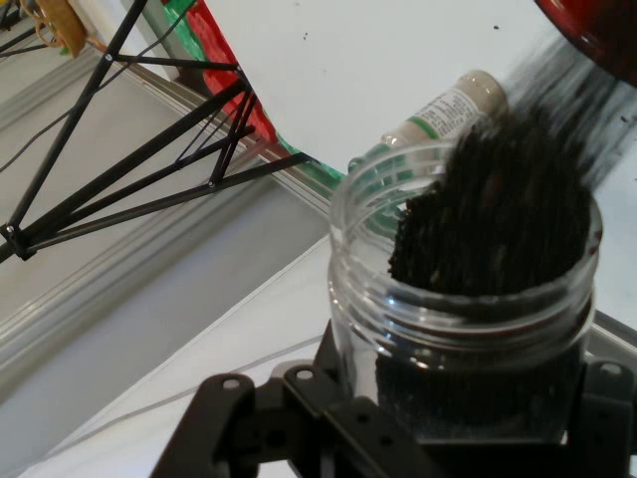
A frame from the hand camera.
farther of the point at (227, 185) and the point at (635, 263):
the point at (227, 185)
the point at (241, 246) depth:
113 cm
est. distance the point at (635, 263) to the point at (72, 262):
108 cm
proximity winner the point at (184, 30) vs the point at (117, 158):
the point at (184, 30)
depth of the point at (320, 304):
92 cm
est. distance the point at (117, 158) to the point at (227, 185):
99 cm
depth reading for the point at (72, 262):
121 cm
the point at (241, 246) to the point at (320, 304) straight line:
28 cm
